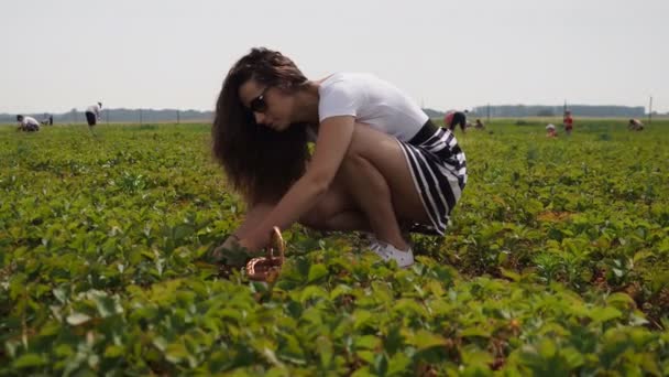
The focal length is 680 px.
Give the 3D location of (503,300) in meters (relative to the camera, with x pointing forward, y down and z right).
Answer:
(2.40, 0.39, 0.59)

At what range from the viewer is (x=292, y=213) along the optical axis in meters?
3.01

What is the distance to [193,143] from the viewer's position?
15109 millimetres

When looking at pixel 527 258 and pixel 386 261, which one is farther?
pixel 527 258

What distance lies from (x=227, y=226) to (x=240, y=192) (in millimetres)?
215

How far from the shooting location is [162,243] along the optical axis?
128 inches

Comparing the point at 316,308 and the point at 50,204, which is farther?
the point at 50,204

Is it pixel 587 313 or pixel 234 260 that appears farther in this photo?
pixel 234 260

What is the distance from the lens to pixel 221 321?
2049mm

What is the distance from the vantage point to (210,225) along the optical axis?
3848 millimetres

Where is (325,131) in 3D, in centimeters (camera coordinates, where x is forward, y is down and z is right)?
(314, -26, -4)

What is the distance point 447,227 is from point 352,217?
3.28 feet

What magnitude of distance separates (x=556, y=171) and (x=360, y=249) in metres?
5.46

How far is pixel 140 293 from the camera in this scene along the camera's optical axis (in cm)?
221

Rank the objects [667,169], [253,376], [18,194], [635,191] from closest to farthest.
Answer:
[253,376] < [18,194] < [635,191] < [667,169]

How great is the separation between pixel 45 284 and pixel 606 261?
253cm

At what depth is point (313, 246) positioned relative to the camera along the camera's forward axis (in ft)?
10.5

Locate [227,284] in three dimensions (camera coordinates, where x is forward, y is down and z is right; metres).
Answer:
(2.39, 0.34, -0.37)

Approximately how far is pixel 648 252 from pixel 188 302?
2.31 m

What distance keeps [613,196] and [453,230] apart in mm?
2780

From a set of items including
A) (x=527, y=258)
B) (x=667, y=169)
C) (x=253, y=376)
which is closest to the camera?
(x=253, y=376)

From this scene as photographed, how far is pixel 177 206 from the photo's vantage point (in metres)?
5.46

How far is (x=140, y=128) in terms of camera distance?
31.8 metres
